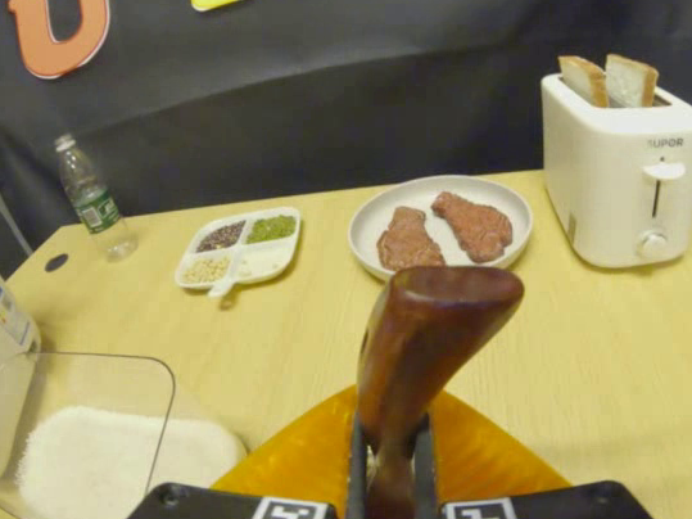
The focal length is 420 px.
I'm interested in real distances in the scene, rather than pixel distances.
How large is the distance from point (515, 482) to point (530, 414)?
0.655 feet

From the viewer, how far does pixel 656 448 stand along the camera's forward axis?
7.32 inches

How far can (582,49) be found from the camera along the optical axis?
1.618 ft

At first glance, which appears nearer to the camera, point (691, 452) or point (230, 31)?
point (691, 452)

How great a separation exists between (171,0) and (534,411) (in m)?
0.830

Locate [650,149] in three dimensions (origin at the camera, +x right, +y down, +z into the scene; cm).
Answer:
(23.7, -9.4, 24.6)

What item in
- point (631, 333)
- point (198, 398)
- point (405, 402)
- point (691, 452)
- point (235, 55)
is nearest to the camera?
point (405, 402)

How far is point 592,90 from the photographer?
0.955 ft

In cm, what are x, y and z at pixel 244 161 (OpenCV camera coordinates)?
(-18.3, -19.4, 69.7)

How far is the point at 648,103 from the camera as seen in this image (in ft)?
0.927

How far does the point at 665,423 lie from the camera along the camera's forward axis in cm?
19.8

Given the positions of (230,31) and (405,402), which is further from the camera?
(230,31)

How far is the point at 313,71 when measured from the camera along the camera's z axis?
1.935 feet

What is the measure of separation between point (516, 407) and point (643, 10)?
0.705 meters

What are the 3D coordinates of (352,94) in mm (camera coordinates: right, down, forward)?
(6, -296, 605)

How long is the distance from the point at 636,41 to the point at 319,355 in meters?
0.711

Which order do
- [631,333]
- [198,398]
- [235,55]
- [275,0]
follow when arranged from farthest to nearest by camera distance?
[235,55], [275,0], [198,398], [631,333]

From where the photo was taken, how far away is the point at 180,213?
2.245 feet

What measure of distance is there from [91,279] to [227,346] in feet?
1.127

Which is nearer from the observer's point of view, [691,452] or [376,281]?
[691,452]

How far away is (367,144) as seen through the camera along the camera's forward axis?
2.139 ft

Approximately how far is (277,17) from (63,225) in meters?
0.746

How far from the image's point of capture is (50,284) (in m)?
0.578
